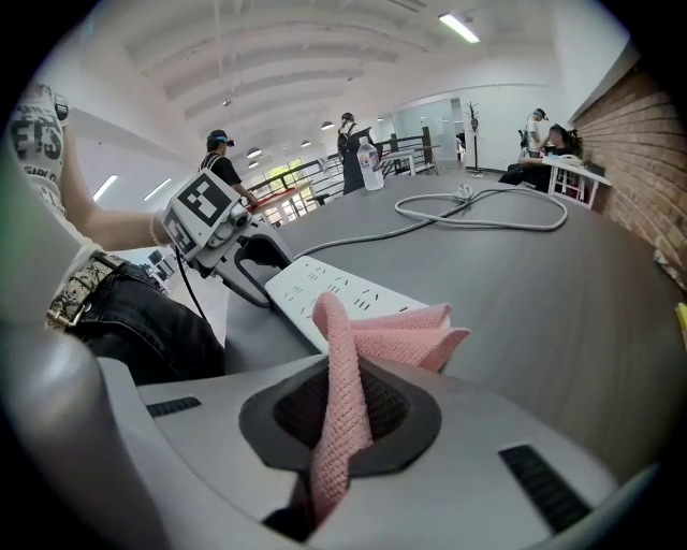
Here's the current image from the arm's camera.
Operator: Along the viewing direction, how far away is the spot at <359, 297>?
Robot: 15.7 cm
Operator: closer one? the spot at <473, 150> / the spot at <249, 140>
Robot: the spot at <473, 150>
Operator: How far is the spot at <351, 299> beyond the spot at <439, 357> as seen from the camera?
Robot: 5.4 cm
